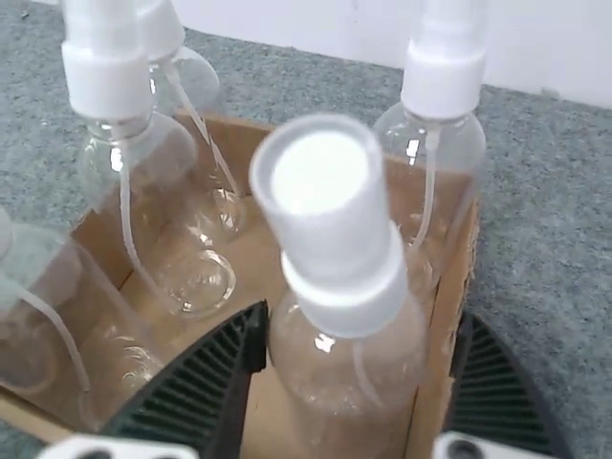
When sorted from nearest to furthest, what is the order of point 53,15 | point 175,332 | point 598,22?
point 175,332
point 598,22
point 53,15

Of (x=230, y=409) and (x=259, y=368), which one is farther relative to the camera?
(x=259, y=368)

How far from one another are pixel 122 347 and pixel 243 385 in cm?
11.9

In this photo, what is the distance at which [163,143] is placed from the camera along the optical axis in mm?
147

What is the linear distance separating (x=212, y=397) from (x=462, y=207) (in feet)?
0.48

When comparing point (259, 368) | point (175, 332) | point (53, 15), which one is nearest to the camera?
point (259, 368)

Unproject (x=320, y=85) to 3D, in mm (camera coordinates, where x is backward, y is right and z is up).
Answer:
(-330, 4, 111)

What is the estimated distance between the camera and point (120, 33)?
0.12m

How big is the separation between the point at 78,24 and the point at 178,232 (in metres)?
0.14

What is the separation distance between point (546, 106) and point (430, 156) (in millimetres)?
206

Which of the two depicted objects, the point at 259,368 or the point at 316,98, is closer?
the point at 259,368

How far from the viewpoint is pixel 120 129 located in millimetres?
133

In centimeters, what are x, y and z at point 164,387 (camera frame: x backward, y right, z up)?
(-9.0, -3.1, -3.3)

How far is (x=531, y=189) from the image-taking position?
26.4 centimetres

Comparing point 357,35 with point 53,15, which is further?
point 53,15

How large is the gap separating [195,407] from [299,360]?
0.03 metres

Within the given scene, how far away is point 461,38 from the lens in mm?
124

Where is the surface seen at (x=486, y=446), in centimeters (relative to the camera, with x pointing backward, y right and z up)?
(-7.6, 3.0, -3.8)

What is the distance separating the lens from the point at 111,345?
0.20 meters

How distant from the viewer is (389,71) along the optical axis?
0.34m

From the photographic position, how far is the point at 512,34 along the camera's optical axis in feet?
0.97

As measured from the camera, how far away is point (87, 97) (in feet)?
0.40

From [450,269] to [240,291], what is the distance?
0.10 m
